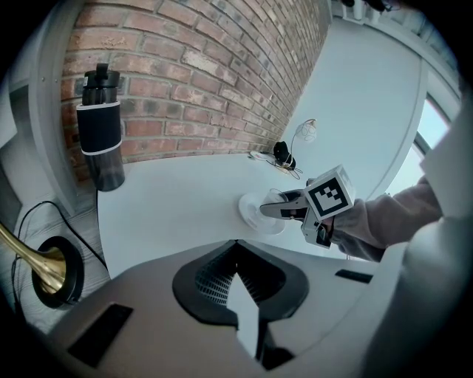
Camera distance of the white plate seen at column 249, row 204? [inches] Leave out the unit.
12.8

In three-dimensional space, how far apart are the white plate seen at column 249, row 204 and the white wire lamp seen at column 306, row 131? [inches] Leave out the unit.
23.4

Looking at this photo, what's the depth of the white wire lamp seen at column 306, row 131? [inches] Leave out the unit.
22.3

